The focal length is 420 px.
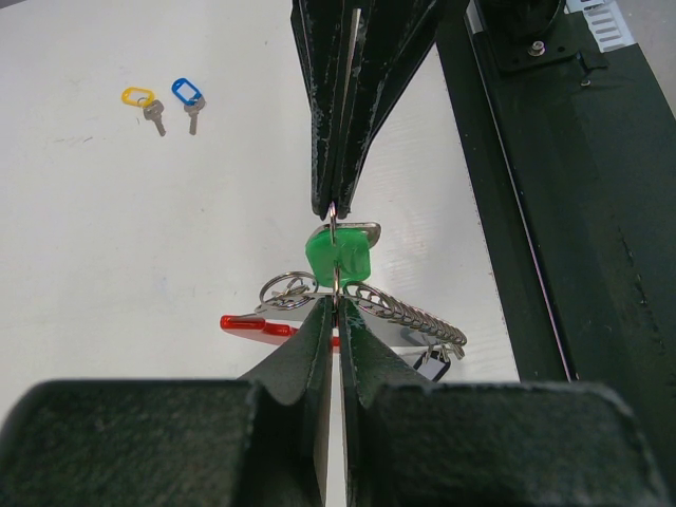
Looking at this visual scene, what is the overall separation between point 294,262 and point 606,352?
256mm

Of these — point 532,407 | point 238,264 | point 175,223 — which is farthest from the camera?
point 175,223

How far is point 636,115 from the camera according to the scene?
0.344 meters

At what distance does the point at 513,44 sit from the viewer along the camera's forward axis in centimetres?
39.0

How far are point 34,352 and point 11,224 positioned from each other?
164 millimetres

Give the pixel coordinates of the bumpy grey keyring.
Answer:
(414, 318)

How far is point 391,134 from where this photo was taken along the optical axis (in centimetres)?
39.7

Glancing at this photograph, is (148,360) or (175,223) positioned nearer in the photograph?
(148,360)

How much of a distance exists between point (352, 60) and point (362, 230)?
0.056m

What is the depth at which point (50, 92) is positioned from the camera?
1.730 ft

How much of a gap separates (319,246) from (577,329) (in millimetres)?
248

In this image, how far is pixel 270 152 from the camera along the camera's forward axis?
0.421 metres

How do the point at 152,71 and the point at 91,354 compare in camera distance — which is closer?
the point at 91,354

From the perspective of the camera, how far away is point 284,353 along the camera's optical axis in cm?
9.5

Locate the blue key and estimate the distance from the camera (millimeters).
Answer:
(188, 95), 468 millimeters

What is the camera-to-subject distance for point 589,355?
298 mm

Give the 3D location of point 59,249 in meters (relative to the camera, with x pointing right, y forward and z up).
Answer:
(-0.302, 0.441, 0.011)

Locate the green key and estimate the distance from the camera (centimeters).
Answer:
(340,257), 15.0 centimeters

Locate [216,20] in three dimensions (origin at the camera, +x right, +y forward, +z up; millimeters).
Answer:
(-152, 502, 293)

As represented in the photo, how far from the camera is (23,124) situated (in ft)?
1.704
